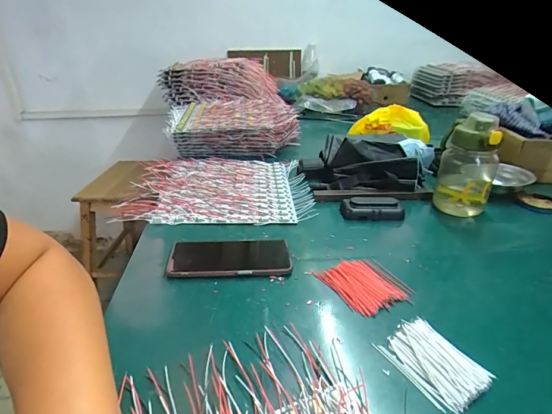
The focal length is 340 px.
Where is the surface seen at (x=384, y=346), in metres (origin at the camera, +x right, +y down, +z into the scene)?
(0.113, 0.145, 0.357)

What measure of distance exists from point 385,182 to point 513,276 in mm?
263

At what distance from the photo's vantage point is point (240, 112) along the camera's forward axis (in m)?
0.930

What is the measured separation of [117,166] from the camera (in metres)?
1.243

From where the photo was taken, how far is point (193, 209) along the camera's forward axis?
23.28 inches

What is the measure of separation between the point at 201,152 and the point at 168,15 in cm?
73.6

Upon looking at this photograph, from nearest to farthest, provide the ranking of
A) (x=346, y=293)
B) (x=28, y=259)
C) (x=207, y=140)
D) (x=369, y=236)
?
(x=28, y=259) < (x=346, y=293) < (x=369, y=236) < (x=207, y=140)

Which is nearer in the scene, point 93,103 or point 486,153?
point 486,153

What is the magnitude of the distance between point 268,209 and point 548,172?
0.585 m

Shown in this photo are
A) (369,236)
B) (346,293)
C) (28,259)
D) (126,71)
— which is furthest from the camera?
(126,71)

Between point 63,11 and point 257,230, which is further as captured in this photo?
point 63,11

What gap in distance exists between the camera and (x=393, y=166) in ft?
2.101

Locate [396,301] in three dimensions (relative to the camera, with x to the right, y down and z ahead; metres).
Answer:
(0.145, 0.113, 0.413)

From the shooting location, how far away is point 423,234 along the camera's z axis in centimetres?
55.1

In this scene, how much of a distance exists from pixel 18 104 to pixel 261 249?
4.627ft

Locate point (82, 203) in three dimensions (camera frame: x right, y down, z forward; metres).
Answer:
(-0.644, -0.013, 1.148)

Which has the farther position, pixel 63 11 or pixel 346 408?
pixel 63 11

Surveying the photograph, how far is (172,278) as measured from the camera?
1.449 feet

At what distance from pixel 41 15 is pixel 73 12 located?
0.381 feet

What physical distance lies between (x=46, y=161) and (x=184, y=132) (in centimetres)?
101.1

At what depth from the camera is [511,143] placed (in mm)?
628

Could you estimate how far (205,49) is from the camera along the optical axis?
129.7 cm

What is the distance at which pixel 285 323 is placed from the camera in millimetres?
378
